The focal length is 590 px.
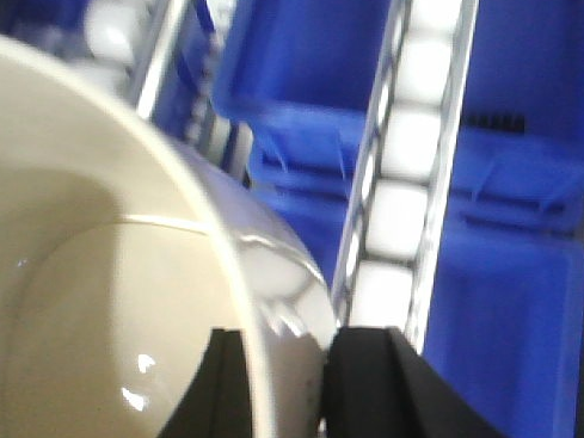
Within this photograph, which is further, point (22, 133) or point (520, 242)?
point (520, 242)

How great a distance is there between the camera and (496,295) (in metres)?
0.629

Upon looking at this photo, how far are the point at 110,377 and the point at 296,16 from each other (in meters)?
0.576

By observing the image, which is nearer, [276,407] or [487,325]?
[276,407]

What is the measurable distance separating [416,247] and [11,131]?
0.157m

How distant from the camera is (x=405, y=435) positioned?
0.087 meters

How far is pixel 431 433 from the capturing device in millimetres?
79

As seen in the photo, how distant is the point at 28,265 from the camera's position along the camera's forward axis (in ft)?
0.619

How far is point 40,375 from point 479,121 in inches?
21.63

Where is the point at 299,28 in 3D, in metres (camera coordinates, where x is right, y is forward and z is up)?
(0.009, 0.683, 0.221)

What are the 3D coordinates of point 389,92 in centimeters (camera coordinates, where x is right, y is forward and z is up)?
(4.3, 26.1, 5.6)

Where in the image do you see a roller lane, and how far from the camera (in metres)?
(400, 220), 0.240 metres

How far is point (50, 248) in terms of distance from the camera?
191 mm

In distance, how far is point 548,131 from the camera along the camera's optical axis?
61.6 cm

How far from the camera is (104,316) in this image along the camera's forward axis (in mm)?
186

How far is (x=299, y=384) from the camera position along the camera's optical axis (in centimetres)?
9.7

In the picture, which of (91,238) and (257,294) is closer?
(257,294)

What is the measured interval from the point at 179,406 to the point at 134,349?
9.9 cm
